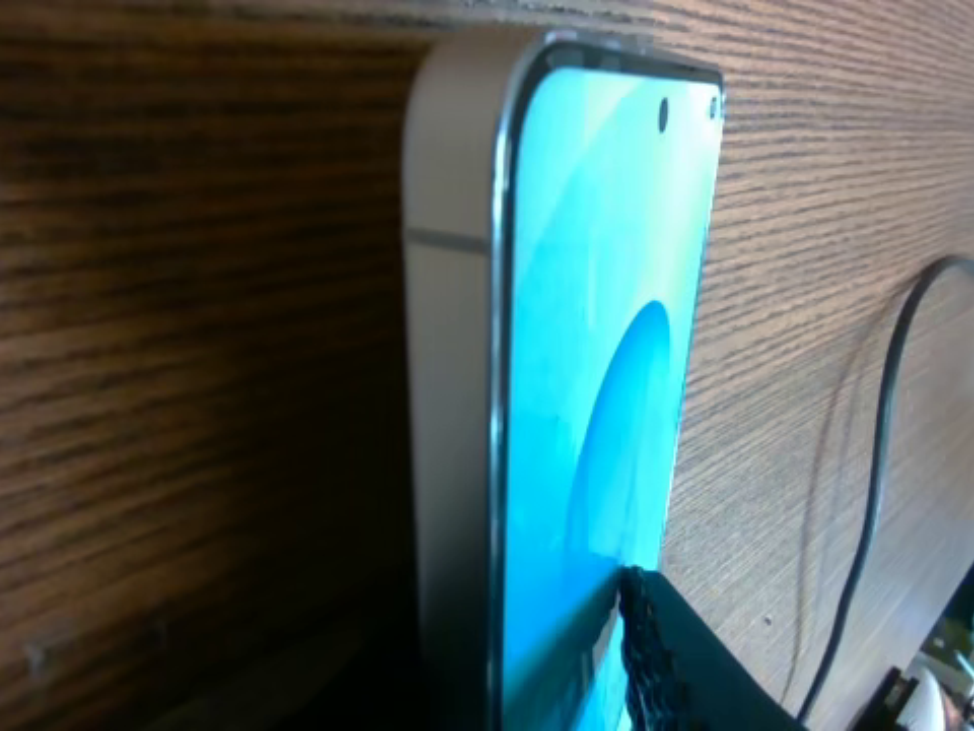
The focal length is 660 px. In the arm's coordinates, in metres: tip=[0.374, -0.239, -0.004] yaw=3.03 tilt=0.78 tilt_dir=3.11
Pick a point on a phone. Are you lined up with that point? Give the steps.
Phone: pixel (563, 135)
Spot straight below the gripper: (550, 600)
Gap right in the picture ≈ -0.012 m
Gap up in the picture ≈ 0.065 m
Picture right, in the arm's axes = (cos(yaw), sin(yaw)) = (cos(3.03), sin(3.03)) = (-0.994, 0.111)
Picture up, in the arm's axes = (-sin(yaw), cos(yaw)) = (-0.111, -0.994)
Move = gap right × picture right + gap up × picture up = -0.012 × (-0.994, 0.111) + 0.065 × (-0.111, -0.994) = (0.005, -0.066) m
New position = tip + move = (0.374, -0.239) + (0.005, -0.066) = (0.379, -0.305) m
Distance to move = √(0.005² + (-0.066)²) = 0.066 m
Lined up (within 0.02 m)? 0.066 ≥ 0.02, so no
